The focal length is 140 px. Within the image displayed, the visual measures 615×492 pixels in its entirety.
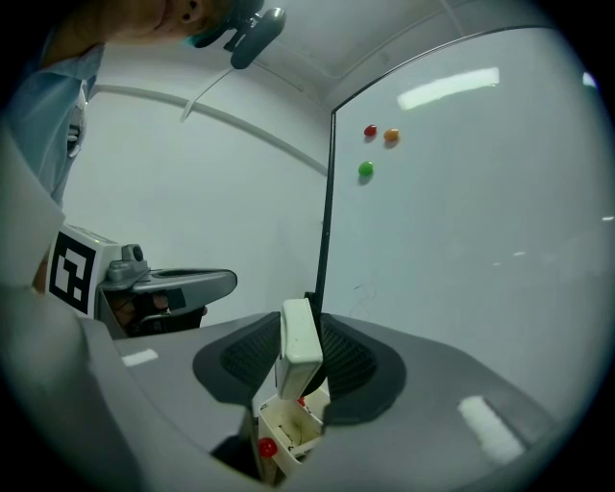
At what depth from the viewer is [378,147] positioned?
0.729 feet

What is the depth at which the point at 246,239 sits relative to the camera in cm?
80.4

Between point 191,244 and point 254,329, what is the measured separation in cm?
78.3

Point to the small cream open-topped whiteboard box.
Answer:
[287, 430]

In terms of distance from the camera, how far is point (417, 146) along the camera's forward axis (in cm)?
16.2

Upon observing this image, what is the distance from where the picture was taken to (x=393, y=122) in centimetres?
20.1

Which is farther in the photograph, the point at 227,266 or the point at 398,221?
the point at 227,266

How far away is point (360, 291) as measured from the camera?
0.632ft

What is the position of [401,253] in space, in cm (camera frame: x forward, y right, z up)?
(16.2, 11.7, -1.2)

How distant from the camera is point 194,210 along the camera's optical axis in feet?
2.154

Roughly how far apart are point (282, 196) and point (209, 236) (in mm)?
545

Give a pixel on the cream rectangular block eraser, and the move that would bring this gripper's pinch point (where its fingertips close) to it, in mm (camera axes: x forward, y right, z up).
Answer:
[300,336], offset (-10, 2, -16)

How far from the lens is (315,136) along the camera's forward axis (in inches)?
47.37

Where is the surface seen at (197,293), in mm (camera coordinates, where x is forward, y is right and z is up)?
(114, -103, -47)

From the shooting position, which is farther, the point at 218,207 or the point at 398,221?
the point at 218,207

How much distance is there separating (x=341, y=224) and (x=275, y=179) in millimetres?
884

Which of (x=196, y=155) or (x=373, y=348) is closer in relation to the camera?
(x=373, y=348)

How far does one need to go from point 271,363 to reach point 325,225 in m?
0.240

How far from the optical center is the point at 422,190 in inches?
6.00
